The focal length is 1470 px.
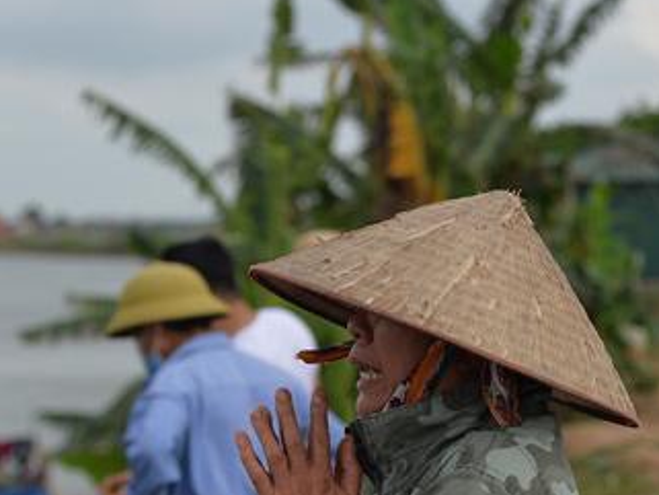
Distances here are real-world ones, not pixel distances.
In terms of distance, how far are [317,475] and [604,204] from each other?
46.6 ft

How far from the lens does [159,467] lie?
137 inches

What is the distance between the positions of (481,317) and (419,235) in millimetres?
170

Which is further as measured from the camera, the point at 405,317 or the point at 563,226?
the point at 563,226

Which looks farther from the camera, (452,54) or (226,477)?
(452,54)

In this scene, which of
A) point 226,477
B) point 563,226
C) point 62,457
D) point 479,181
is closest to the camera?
point 226,477

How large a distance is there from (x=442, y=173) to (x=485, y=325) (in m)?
8.73

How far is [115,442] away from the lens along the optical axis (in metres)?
8.49

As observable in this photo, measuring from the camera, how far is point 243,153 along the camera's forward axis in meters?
9.59

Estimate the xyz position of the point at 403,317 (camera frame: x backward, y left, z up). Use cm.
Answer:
(-182, -9, -9)

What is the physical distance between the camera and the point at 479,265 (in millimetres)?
1907

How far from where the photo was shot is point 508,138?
11.5m

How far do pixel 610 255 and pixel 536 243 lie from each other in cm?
1436

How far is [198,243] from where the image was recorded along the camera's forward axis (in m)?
4.17

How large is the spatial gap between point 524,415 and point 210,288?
2316 mm

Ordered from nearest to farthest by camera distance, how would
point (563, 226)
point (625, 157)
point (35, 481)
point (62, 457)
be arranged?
1. point (62, 457)
2. point (563, 226)
3. point (35, 481)
4. point (625, 157)

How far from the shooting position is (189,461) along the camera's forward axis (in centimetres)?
360

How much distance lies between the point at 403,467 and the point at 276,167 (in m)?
6.93

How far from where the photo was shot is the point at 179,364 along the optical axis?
11.9ft

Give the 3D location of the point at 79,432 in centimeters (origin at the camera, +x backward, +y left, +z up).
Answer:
(-901, 152, -112)

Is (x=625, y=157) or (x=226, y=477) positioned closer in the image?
(x=226, y=477)

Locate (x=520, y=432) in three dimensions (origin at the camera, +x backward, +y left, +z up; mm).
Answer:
(-1846, -241, -233)

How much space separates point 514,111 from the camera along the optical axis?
11.8 meters
